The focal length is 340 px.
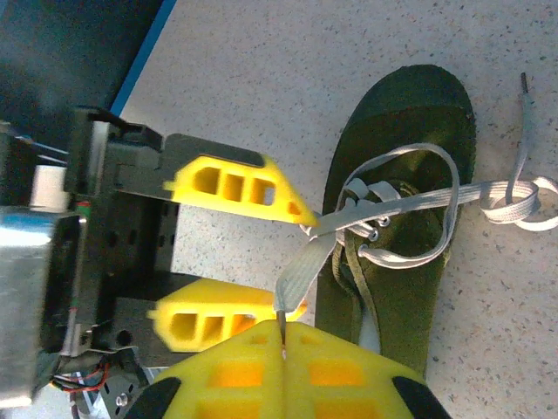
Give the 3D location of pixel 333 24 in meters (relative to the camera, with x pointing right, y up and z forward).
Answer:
(0.053, 0.187, 0.337)

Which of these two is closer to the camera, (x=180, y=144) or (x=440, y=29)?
(x=180, y=144)

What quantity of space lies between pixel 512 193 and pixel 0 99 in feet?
2.13

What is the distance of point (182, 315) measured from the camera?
135 mm

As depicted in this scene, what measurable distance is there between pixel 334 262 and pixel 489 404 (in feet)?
0.42

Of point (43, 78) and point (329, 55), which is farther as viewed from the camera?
point (43, 78)

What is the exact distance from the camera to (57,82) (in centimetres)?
53.5

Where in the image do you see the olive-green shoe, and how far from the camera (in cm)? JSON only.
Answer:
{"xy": [410, 140], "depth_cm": 22.9}

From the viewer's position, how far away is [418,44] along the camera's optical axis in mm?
281

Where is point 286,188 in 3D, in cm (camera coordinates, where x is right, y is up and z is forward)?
(0.2, 1.0, 14.0)

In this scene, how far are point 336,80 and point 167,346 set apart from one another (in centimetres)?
27.7

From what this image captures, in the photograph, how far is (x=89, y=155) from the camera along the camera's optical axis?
129 millimetres

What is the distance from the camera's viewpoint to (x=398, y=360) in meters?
0.20

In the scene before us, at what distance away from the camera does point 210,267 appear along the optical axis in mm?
368

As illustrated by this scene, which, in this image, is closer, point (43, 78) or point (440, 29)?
point (440, 29)

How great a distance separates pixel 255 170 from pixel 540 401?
0.21m

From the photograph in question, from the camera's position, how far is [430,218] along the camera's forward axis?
0.689 feet

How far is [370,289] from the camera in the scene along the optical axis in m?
0.21
